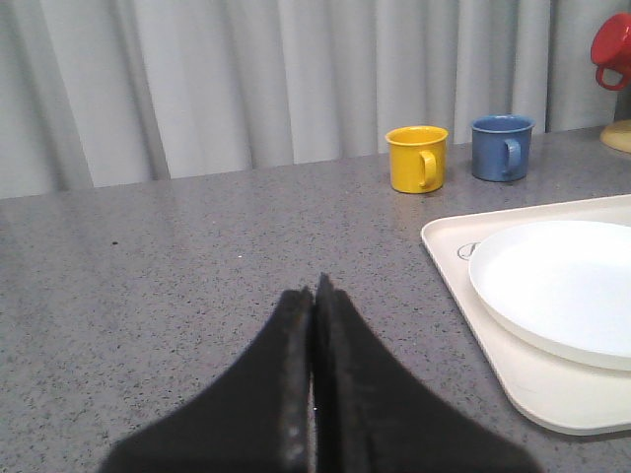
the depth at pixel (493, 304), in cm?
The distance from the camera to pixel (493, 304) is 35.3 centimeters.
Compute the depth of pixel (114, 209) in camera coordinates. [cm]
Along the camera's viewing axis, pixel (114, 209) is 66.5 centimeters out.
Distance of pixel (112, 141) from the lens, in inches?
Along the camera's viewing axis, pixel (112, 141) is 28.5 inches out.
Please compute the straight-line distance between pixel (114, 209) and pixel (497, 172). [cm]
Between pixel (114, 209) and pixel (497, 172), the distance is 50.6 centimeters.
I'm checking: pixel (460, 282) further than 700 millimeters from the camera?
nope
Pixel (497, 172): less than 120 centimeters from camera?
yep
